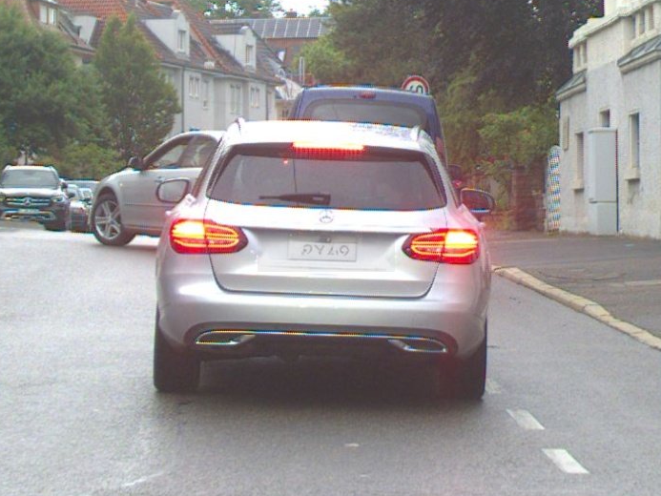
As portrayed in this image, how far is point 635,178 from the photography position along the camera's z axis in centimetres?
4356

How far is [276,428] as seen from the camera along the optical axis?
52.1 ft

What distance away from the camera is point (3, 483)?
13.5 metres

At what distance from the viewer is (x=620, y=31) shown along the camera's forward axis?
152 ft

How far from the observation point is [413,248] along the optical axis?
1639cm

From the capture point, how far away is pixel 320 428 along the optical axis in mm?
15909

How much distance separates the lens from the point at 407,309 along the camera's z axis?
16.4 m

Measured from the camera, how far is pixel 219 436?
15.4m

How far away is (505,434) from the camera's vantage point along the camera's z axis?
51.4 feet

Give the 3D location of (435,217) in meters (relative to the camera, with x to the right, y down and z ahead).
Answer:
(0.53, -0.15, 16.43)

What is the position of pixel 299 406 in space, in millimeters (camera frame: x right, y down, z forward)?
(-152, 801, 16644)
